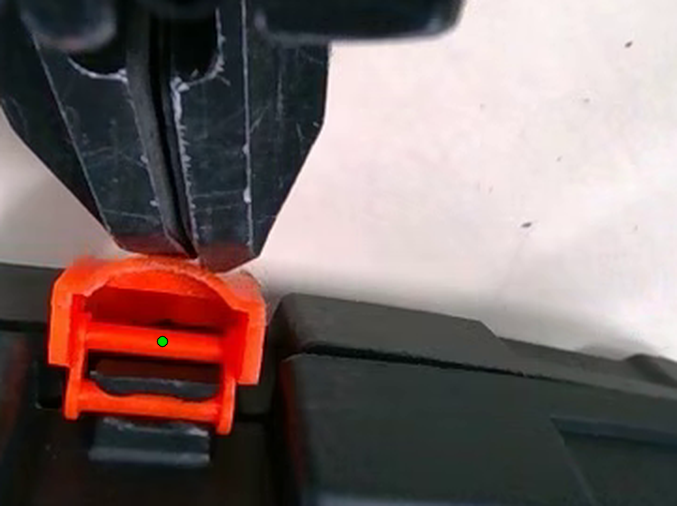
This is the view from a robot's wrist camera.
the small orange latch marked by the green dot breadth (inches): 1.2
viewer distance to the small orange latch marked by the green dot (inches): 4.1
